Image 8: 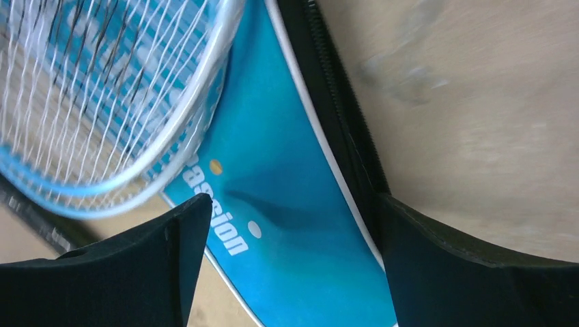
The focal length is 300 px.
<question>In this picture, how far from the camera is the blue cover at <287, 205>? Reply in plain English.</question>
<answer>By my estimate, the blue cover at <287, 205> is 6.0 inches from the camera.</answer>
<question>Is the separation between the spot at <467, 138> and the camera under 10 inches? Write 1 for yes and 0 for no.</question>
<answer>1</answer>
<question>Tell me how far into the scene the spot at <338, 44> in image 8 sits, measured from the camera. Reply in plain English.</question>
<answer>Measured from the camera, the spot at <338, 44> in image 8 is 5.1 inches away.</answer>
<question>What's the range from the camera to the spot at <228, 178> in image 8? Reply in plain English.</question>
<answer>The spot at <228, 178> in image 8 sits 6.2 inches from the camera.</answer>
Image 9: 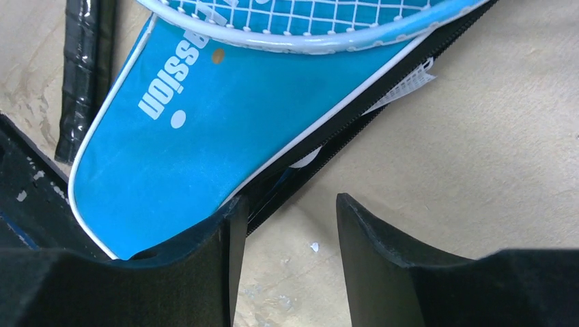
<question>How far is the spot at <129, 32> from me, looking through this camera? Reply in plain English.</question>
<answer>The range from the camera to the spot at <129, 32> is 7.7 inches.</answer>
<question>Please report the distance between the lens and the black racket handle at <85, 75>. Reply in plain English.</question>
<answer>In camera coordinates, the black racket handle at <85, 75> has a depth of 7.3 inches.</answer>
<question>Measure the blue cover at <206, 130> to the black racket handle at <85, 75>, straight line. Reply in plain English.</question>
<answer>The segment joining the blue cover at <206, 130> and the black racket handle at <85, 75> has a length of 4.1 inches.</answer>
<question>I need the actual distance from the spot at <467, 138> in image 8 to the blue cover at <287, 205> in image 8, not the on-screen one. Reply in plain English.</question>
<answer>The estimated distance from the blue cover at <287, 205> in image 8 to the spot at <467, 138> in image 8 is 3.5 inches.</answer>
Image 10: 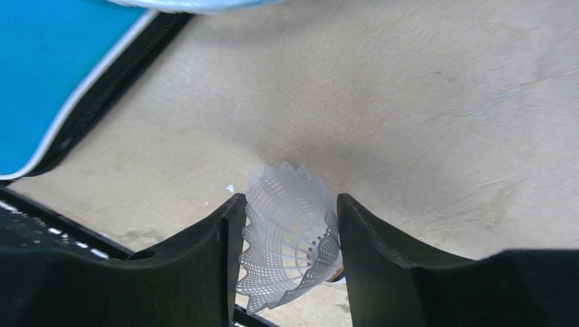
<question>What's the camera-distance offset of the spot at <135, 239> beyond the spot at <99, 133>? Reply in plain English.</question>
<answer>Behind the spot at <99, 133>, at a greater camera distance, sits the spot at <135, 239>, by 1.5 inches.</answer>
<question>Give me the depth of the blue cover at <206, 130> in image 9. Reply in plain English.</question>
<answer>Relative to the camera, the blue cover at <206, 130> in image 9 sits at a depth of 5.8 inches.</answer>
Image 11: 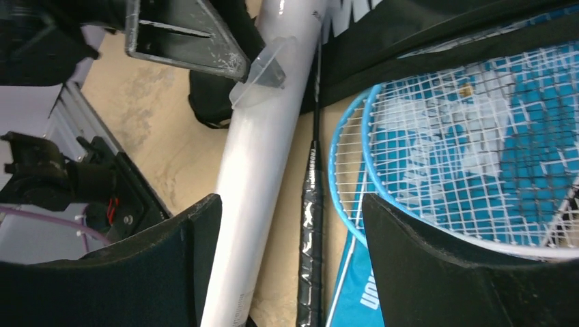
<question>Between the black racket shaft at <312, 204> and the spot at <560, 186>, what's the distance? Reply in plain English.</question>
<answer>Straight-line distance, the black racket shaft at <312, 204> to the spot at <560, 186>: 7.3 inches.</answer>
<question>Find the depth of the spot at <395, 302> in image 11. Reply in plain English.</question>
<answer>The distance from the camera to the spot at <395, 302> in image 11 is 4.0 inches.</answer>
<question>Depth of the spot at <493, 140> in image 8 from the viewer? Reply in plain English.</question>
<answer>The camera is separated from the spot at <493, 140> in image 8 by 5.0 inches.</answer>
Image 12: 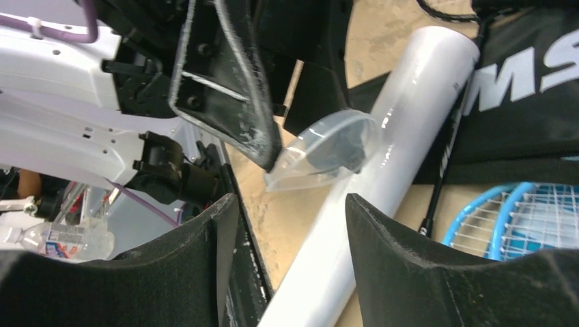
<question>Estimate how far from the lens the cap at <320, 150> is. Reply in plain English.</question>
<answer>Looking through the camera, the cap at <320, 150> is about 5.0 inches away.</answer>
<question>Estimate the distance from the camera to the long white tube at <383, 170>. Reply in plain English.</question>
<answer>From where the picture was taken, the long white tube at <383, 170> is about 10.2 inches away.</answer>
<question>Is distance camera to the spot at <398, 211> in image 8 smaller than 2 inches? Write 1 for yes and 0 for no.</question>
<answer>0</answer>
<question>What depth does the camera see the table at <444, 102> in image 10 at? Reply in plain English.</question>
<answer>The range from the camera to the table at <444, 102> in image 10 is 6.3 inches.</answer>
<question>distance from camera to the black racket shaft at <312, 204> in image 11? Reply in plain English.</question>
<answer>The camera is separated from the black racket shaft at <312, 204> in image 11 by 11.2 inches.</answer>
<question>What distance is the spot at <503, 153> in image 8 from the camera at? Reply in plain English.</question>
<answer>The spot at <503, 153> in image 8 lies at roughly 5.0 inches from the camera.</answer>
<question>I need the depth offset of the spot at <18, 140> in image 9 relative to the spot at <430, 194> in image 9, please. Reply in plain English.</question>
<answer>How much farther the spot at <18, 140> in image 9 is than the spot at <430, 194> in image 9 from the camera: 3.4 inches.</answer>
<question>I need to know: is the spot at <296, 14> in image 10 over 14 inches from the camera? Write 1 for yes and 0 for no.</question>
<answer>0</answer>
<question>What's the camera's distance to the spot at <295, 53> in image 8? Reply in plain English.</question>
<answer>From the lens, the spot at <295, 53> in image 8 is about 4.7 inches away.</answer>
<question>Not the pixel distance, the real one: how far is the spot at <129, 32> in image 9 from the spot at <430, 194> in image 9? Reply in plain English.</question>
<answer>The spot at <129, 32> in image 9 and the spot at <430, 194> in image 9 are 8.4 inches apart.</answer>
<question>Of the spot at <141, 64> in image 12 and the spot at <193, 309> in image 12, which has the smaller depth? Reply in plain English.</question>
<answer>Between the spot at <193, 309> in image 12 and the spot at <141, 64> in image 12, the nearer to the camera turns out to be the spot at <193, 309> in image 12.</answer>
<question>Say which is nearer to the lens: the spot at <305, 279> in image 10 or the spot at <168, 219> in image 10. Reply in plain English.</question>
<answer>Of the spot at <305, 279> in image 10 and the spot at <168, 219> in image 10, the shallower in depth is the spot at <305, 279> in image 10.</answer>
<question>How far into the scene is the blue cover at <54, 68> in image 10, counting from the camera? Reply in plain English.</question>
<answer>The blue cover at <54, 68> in image 10 appears at a camera distance of 5.7 inches.</answer>
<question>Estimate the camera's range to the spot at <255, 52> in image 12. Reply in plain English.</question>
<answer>The distance from the camera to the spot at <255, 52> in image 12 is 5.6 inches.</answer>
